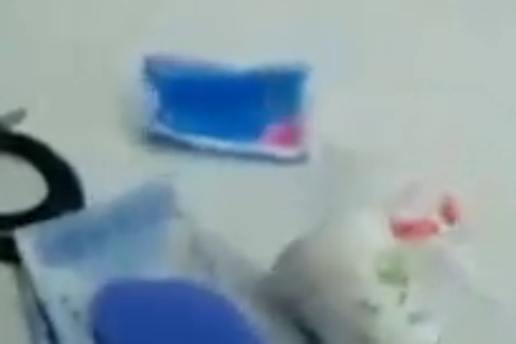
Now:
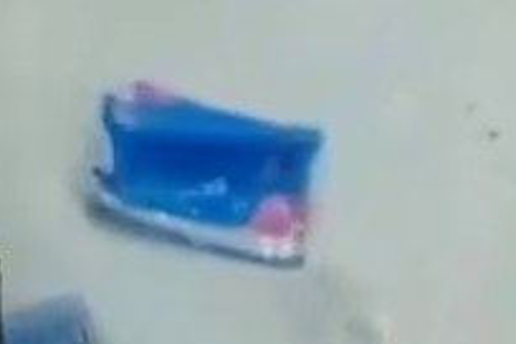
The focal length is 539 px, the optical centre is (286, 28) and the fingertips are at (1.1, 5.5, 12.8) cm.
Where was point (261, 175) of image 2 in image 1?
[266, 104]
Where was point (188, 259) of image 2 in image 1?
[227, 165]
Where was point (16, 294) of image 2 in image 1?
[108, 193]
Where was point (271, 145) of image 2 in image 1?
[272, 79]
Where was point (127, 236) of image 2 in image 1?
[177, 154]
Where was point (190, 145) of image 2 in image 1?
[215, 85]
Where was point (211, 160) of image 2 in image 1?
[230, 96]
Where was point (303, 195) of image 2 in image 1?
[299, 116]
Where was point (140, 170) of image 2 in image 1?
[178, 107]
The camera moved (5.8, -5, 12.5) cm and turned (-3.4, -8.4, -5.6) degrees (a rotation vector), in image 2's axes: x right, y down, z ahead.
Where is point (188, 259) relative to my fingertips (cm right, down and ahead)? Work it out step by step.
Match in image 1: (227, 165)
Lens distortion: too large to triangulate
Depth by eye: about 26.8 cm
Right of the camera: about -5.3 cm
Down from the camera: about 12.5 cm
Offset = (right, down, depth) - fingertips = (-5.3, 12.5, 26.8) - (1.1, 5.5, 12.8) = (-6.4, 7.0, 14.0) cm
Between the fingers? no
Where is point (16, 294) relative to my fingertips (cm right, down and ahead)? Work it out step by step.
Match in image 1: (108, 193)
Lens distortion: too large to triangulate
Depth by eye: about 22.0 cm
Right of the camera: about -13.5 cm
Down from the camera: about 13.3 cm
Offset = (right, down, depth) - fingertips = (-13.5, 13.3, 22.0) - (1.1, 5.5, 12.8) = (-14.6, 7.8, 9.2) cm
Between the fingers? no
